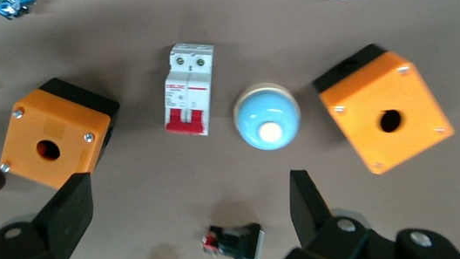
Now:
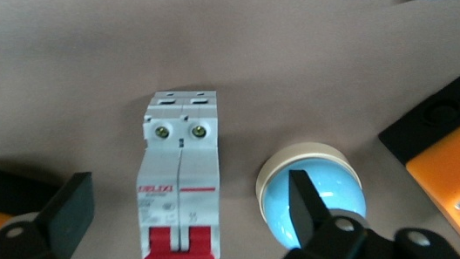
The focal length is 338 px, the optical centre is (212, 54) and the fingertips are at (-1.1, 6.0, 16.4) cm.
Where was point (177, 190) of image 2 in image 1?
[187, 88]
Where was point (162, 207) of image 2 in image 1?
[178, 98]
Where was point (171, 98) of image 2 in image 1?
[186, 46]
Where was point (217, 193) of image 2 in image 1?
[208, 94]
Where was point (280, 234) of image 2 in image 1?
[244, 131]
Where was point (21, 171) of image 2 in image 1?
[90, 88]
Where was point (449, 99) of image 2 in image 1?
[354, 60]
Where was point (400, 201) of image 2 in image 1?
[325, 126]
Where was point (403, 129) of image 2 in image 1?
[325, 77]
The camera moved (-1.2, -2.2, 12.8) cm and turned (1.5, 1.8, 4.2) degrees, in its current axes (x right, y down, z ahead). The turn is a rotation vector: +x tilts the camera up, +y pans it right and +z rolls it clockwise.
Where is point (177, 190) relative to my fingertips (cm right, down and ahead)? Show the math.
In image 1: (187, 88)
Lens distortion: small
Without the rotation = (187, 88) rotated by (-1.5, -1.8, -4.2) degrees = (179, 99)
Parallax in y = 99 - 190 = -91 px
Pixels from centre = 99 - 54 = 45 px
Depth = (focal length · move down - pixels from centre · move ahead) / parallax = (338 · (-2.2) - 45 · 12.8) / (-91) = (-743.6 - 576) / (-91) = -1319.6 / (-91) = 14.5 cm
Right of the camera = (x - centre x) · depth / focal length = (177 - 212) · 14.5 / 338 = -1.5 cm
Down from the camera = (y - centre y) · depth / focal length = (190 - 54) · 14.5 / 338 = 5.8 cm
Offset = (right, down, depth) - fingertips = (-1.5, 5.8, 14.5) - (-1.1, 6.0, 16.4) = (-0.4, -0.2, -1.9) cm
Between the fingers? yes
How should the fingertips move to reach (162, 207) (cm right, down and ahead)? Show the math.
In image 1: (178, 98)
Lens distortion: small
Without the rotation = (178, 98) rotated by (-1.5, -1.8, -4.2) degrees = (171, 110)
Parallax in y = 110 - 207 = -97 px
Pixels from centre = 110 - 54 = 56 px
Depth = (focal length · move down - pixels from centre · move ahead) / parallax = (338 · (-2.2) - 56 · 12.8) / (-97) = (-743.6 - 716.8) / (-97) = -1460.4 / (-97) = 15.1 cm
Right of the camera = (x - centre x) · depth / focal length = (162 - 212) · 15.1 / 338 = -2.2 cm
Down from the camera = (y - centre y) · depth / focal length = (207 - 54) · 15.1 / 338 = 6.8 cm
Offset = (right, down, depth) - fingertips = (-2.2, 6.8, 15.1) - (-1.1, 6.0, 16.4) = (-1.1, 0.8, -1.3) cm
Between the fingers? yes
